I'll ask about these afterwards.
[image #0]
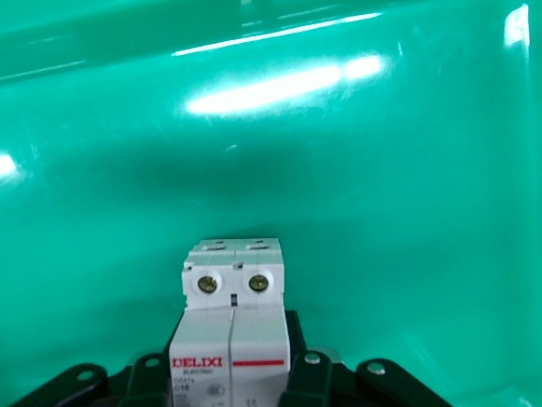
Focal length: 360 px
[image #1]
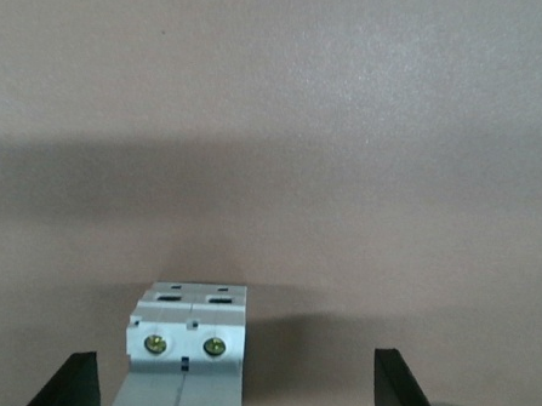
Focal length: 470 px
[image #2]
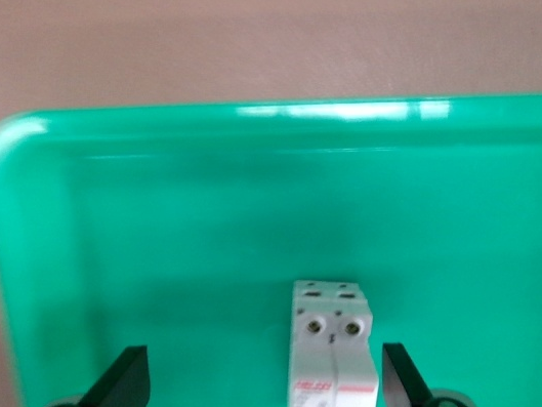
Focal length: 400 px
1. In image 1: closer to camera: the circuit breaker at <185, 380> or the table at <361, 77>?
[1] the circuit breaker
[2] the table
1
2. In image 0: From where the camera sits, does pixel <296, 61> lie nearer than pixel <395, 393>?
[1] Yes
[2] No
2
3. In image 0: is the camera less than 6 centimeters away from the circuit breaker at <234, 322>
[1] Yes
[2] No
2
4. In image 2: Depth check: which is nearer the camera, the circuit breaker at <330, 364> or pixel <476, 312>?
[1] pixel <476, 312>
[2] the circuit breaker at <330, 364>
2
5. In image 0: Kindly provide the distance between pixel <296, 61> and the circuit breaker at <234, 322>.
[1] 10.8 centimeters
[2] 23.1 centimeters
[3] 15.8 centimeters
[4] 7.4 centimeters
1
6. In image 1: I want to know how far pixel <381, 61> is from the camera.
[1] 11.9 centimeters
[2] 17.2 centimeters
2
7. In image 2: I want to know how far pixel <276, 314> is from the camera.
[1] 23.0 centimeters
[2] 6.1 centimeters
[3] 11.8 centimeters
1
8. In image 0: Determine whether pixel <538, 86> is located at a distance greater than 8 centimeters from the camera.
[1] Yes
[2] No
1
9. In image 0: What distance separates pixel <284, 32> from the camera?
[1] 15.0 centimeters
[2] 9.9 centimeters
1
